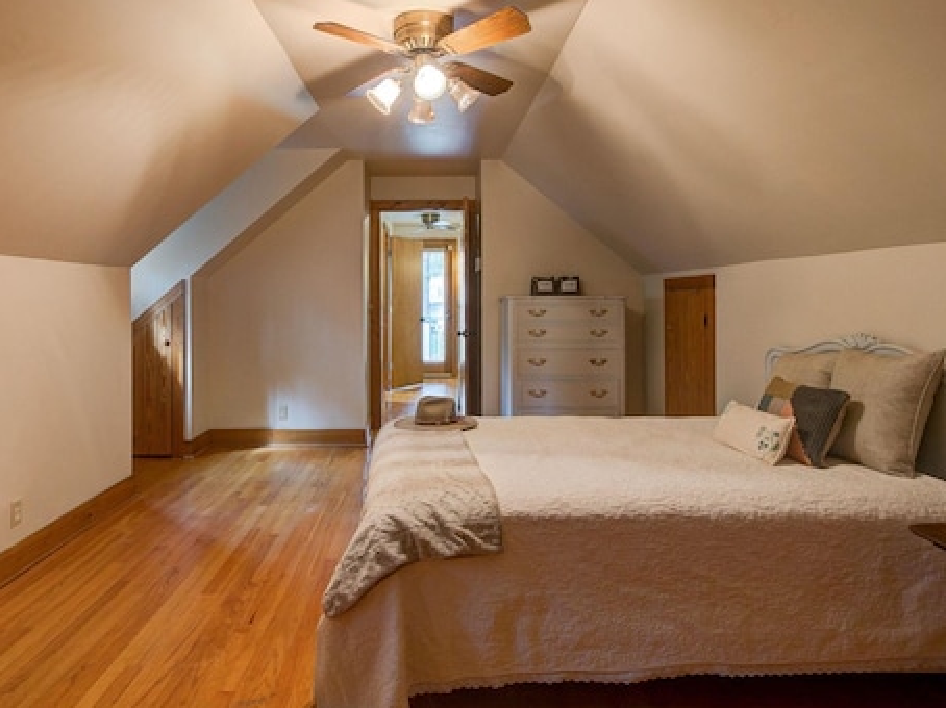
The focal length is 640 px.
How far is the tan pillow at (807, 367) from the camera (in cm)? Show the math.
Opposite edges: (769, 370), (833, 370)
Real size ~ 27.1 cm
Size in pixels = 833 - 769 = 64 px
Distance from the camera = focal length * real size / size in pixels = 640 * 27.1 / 64 = 271.0 cm
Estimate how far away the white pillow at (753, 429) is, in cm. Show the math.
Opposite edges: (716, 422), (789, 443)
Real size ~ 29.1 cm
Size in pixels = sqrt((789 - 716)**2 + (443 - 422)**2) = 76 px
Distance from the camera = focal length * real size / size in pixels = 640 * 29.1 / 76 = 245.1 cm
